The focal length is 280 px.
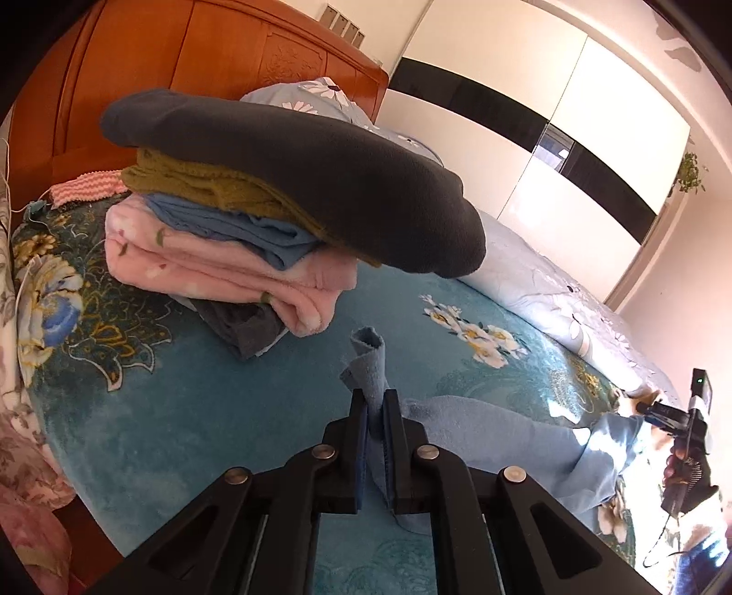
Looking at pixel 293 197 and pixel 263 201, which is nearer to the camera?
pixel 293 197

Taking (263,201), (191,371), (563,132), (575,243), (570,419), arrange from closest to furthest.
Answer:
(263,201) < (191,371) < (570,419) < (563,132) < (575,243)

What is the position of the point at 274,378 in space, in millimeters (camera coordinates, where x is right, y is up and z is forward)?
(-92, -53, 253)

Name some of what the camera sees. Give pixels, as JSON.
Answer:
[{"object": "blue trousers", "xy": [494, 430]}]

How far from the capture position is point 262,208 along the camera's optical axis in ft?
0.616

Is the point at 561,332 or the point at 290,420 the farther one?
the point at 561,332

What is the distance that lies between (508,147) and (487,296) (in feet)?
4.586

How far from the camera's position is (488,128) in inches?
52.27

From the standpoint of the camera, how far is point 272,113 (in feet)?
0.463

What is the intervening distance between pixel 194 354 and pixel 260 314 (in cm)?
8.4

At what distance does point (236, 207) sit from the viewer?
180 mm

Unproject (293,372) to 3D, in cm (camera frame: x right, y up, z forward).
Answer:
(-7.6, -5.0, 26.8)

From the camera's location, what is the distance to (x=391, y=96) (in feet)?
4.661

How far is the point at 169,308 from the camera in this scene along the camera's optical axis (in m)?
0.253

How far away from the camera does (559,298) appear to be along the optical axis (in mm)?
676

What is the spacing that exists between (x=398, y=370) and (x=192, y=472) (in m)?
0.245

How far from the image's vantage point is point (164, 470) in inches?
5.65

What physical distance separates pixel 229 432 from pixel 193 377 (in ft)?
0.206
